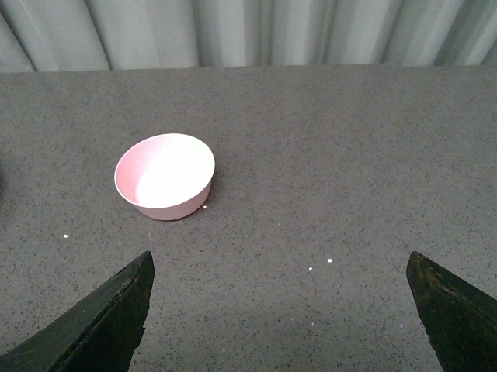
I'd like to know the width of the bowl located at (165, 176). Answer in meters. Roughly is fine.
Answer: 0.12 m.
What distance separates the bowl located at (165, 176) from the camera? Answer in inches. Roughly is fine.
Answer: 17 in.
